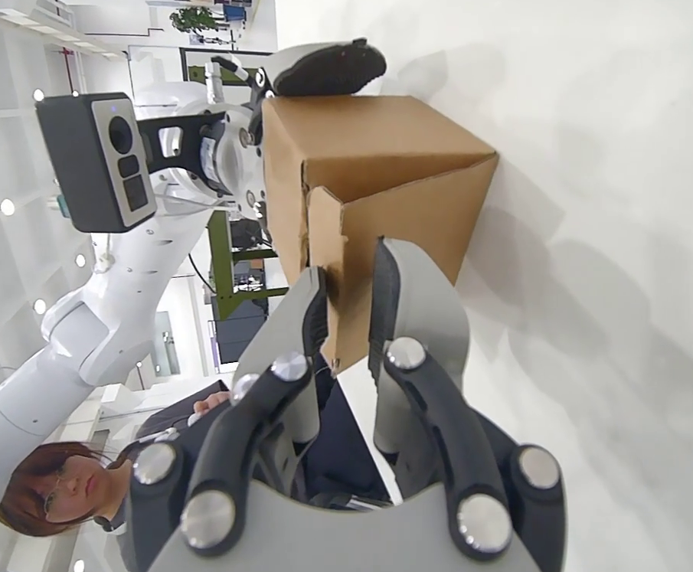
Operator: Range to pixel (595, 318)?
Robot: 111 millimeters
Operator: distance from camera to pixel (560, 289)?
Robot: 123 millimeters
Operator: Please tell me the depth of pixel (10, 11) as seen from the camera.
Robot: 3804 millimeters
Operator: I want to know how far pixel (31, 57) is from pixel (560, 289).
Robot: 7417 millimeters
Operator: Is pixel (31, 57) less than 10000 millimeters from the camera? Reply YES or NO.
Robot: YES
